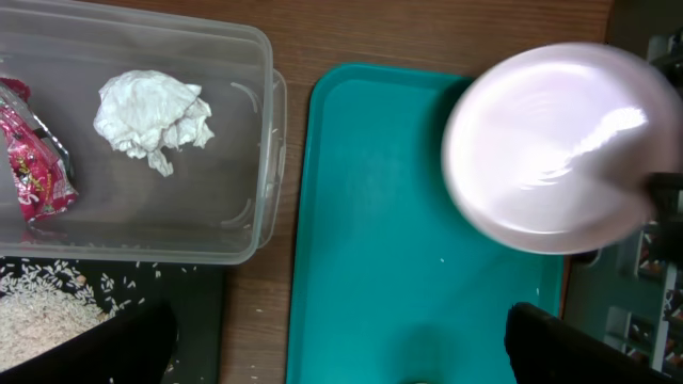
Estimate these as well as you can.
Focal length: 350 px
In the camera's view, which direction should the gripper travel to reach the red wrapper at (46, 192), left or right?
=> left
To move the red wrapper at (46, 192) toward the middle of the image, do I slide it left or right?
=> right
